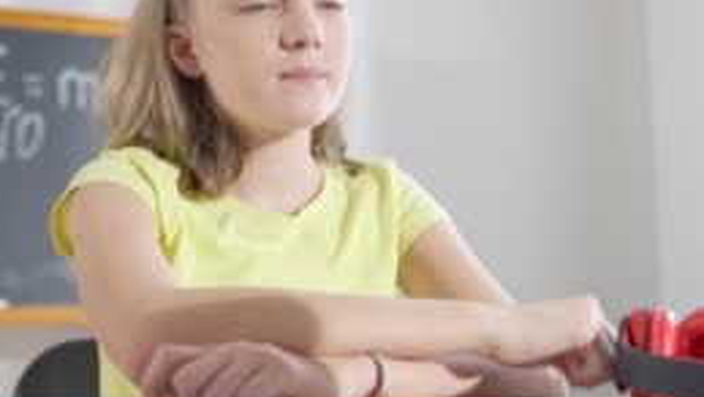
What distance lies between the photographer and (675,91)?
291 cm

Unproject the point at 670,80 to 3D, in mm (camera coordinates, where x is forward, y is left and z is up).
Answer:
(2933, -808, 301)

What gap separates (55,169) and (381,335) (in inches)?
70.3

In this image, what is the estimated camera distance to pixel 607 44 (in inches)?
119

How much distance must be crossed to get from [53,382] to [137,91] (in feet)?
1.29

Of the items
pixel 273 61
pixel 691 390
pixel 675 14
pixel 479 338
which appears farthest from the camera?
pixel 675 14

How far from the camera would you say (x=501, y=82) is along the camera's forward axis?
292 centimetres

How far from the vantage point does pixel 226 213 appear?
45.4 inches

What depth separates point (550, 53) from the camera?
2.99 metres

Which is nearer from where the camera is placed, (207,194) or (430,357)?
(430,357)

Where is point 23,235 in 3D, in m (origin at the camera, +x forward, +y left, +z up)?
(2.35, 0.66, -0.07)

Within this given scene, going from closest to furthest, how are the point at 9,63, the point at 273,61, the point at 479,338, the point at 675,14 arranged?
the point at 479,338
the point at 273,61
the point at 9,63
the point at 675,14

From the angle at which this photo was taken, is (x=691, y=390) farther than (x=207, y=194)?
No

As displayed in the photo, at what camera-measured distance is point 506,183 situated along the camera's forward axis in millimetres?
2896

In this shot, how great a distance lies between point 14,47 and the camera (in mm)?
2412

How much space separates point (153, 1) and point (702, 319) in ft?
2.31

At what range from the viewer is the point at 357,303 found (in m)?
0.76

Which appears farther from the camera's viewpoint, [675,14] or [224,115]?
[675,14]

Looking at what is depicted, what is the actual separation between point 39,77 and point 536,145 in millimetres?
1239

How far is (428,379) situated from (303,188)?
50cm

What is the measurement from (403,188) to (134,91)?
32cm

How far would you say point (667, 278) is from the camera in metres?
2.91

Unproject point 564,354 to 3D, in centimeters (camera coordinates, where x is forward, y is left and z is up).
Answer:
(84, -15, -11)
